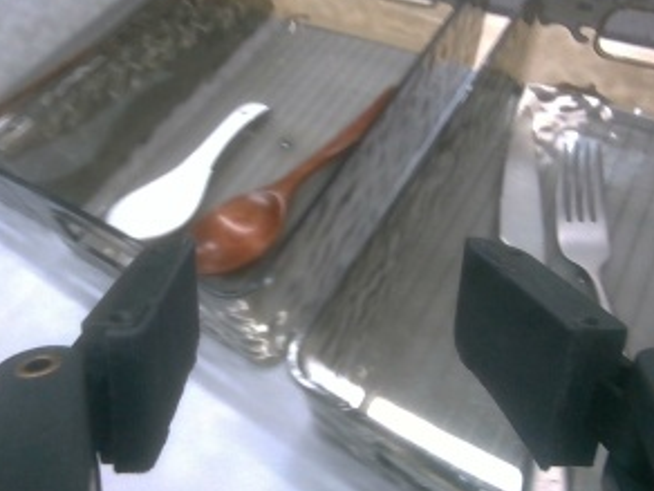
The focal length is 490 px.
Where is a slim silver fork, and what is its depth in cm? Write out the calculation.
Pixel: (578, 196)
Endpoints: (558, 225), (605, 220)
Apparent size = sqrt((605 - 558)^2 + (225 - 220)^2) = 47 px
Real size ≈ 2.4 cm
Depth = focal length * real size / apparent size = 490 * 2.4 / 47 = 25.0 cm
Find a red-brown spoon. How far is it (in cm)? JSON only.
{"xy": [236, 232], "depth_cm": 25.0}
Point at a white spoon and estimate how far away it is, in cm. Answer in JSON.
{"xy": [153, 209], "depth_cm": 27.1}
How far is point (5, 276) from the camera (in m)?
0.28
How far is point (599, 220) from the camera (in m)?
0.25
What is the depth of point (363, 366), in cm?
22.3
